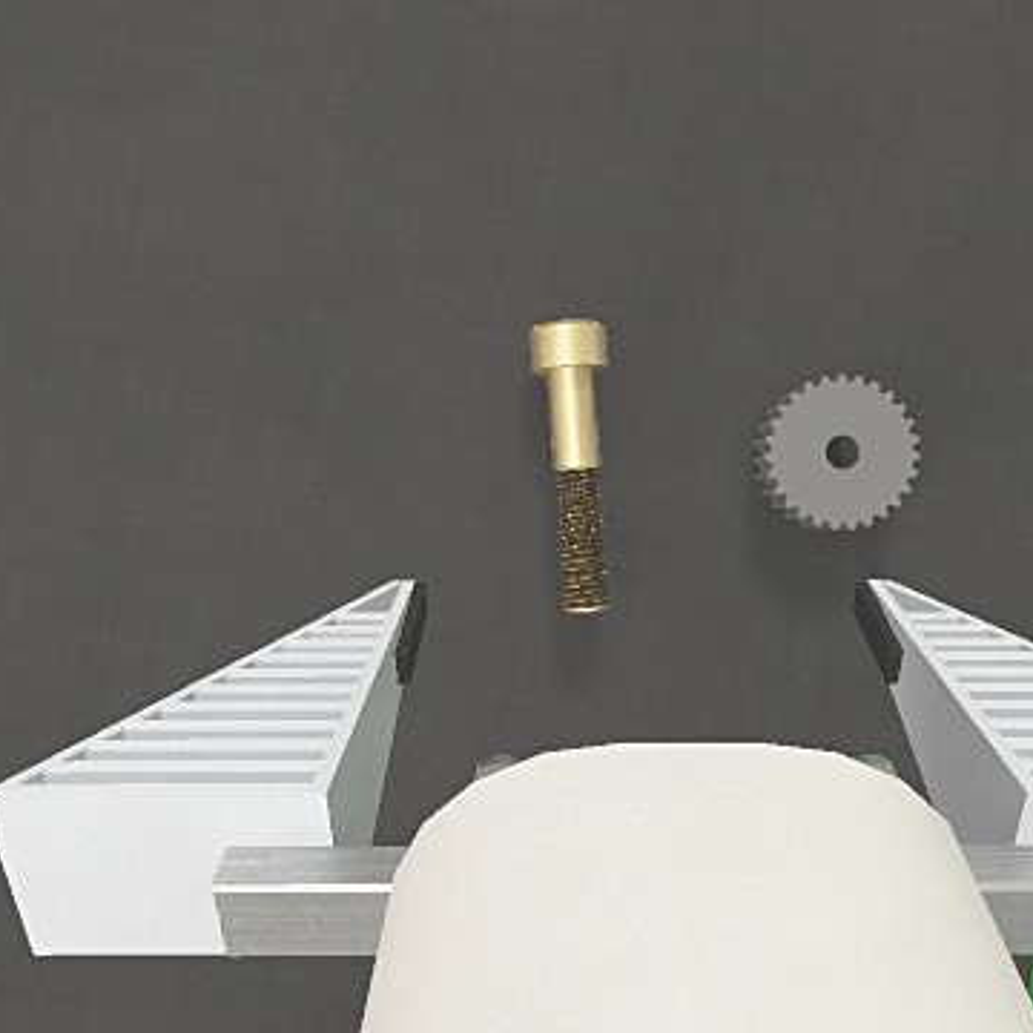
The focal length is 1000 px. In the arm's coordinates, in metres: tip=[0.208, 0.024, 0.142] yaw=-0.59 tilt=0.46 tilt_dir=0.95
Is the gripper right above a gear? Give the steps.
Gear: at (859, 443)
Spot straight below the gripper: (620, 576)
Error right in the picture: about 0.047 m
Error up in the picture: about 0.028 m
Picture right, in the arm's axes = (cos(yaw), sin(yaw)) = (cos(-0.59), sin(-0.59)) = (0.831, -0.556)
Picture up, in the arm's axes = (-sin(yaw), cos(yaw)) = (0.556, 0.831)
Move = error right * picture right + error up * picture up = 0.047 * (0.831, -0.556) + 0.028 * (0.556, 0.831) = (0.055, -0.003) m
Goal = tip + move = (0.208, 0.024) + (0.055, -0.003) = (0.263, 0.021) m
Distance to move = sqrt(0.055^2 + (-0.003)^2) = 0.055 m
Lined up (within 0.02 m)? 0.055 >= 0.02, so no
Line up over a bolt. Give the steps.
Bolt: at (575, 449)
Spot straight below the gripper: (620, 576)
Error right in the picture: about -0.010 m
Error up in the picture: about 0.026 m
Picture right, in the arm's axes = (cos(yaw), sin(yaw)) = (cos(-0.59), sin(-0.59)) = (0.831, -0.556)
Picture up, in the arm's axes = (-sin(yaw), cos(yaw)) = (0.556, 0.831)
Move = error right * picture right + error up * picture up = -0.010 * (0.831, -0.556) + 0.026 * (0.556, 0.831) = (0.006, 0.027) m
Goal = tip + move = (0.208, 0.024) + (0.006, 0.027) = (0.214, 0.051) m
Distance to move = sqrt(0.006^2 + 0.027^2) = 0.028 m
Lined up already (within 0.02 m)? 0.028 >= 0.02, so no
